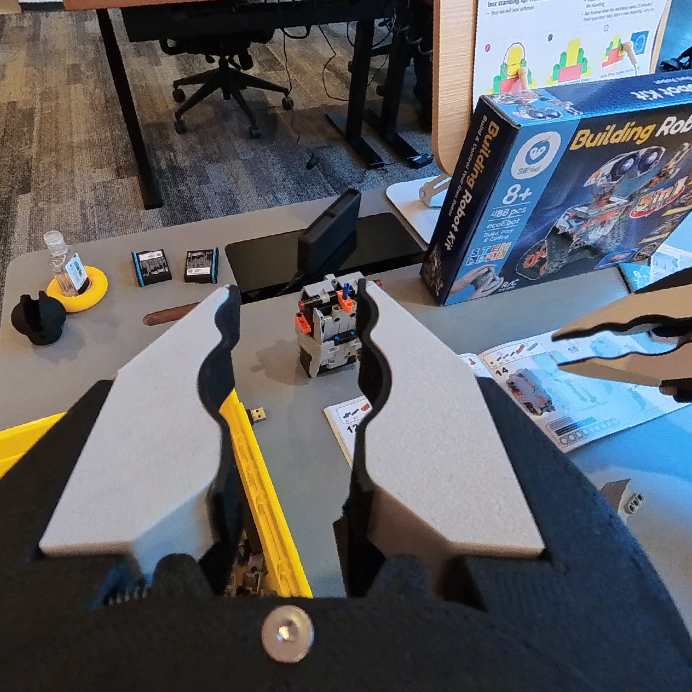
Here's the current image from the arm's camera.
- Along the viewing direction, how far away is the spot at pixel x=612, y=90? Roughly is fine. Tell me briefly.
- The camera sees the spot at pixel x=612, y=90 at a depth of 42 cm.
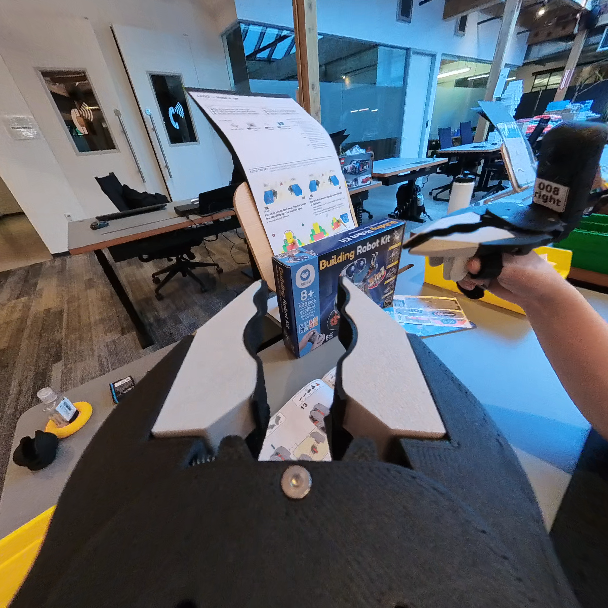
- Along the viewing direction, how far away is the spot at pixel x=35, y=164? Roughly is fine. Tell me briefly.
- The camera sees the spot at pixel x=35, y=164 at a depth of 303 cm.
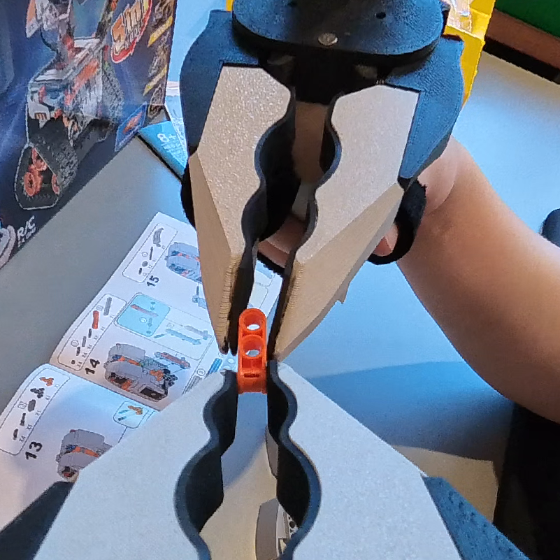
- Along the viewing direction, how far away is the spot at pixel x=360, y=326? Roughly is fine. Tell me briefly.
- The camera sees the spot at pixel x=360, y=326 at a depth of 49 cm.
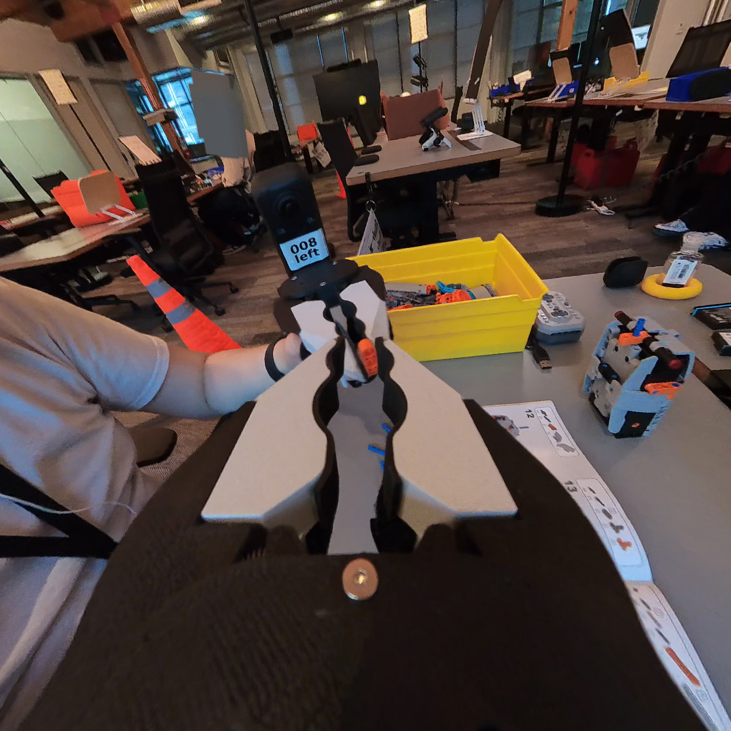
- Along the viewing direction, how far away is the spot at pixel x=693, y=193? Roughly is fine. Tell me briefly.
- The camera sees the spot at pixel x=693, y=193 at a depth of 208 cm.
